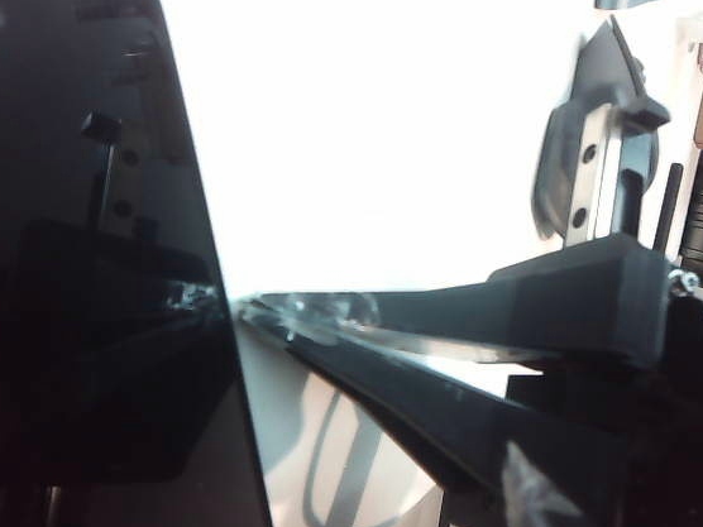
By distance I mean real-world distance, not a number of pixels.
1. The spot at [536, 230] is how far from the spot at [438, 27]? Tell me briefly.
Best guess: 17.1 centimetres.
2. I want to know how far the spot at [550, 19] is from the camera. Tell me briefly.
25.9 centimetres or so.
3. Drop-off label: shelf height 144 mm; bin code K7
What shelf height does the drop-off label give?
144 mm
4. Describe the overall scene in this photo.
A robot or hand-held gripper reaches in from the right, its tips close to the edge of a flat, glossy slab. The surface behind is very bright and white, with shadows falling across its lower part. More equipment, including a metal strip with holes, is visible toward the upper right.
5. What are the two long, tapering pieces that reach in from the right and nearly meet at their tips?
Gripper jaws
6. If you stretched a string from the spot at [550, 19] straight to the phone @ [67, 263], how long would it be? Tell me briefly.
I get 24.3 centimetres.
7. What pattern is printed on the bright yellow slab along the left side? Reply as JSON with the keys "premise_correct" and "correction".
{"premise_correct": false, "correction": "The slab on the left is black, not bright yellow, and it shows reflections rather than a printed pattern."}
